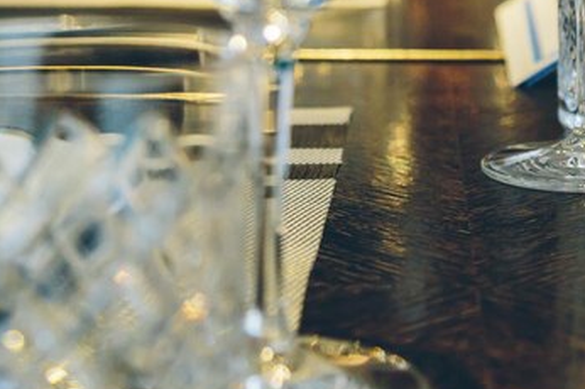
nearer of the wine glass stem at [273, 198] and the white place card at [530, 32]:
the wine glass stem
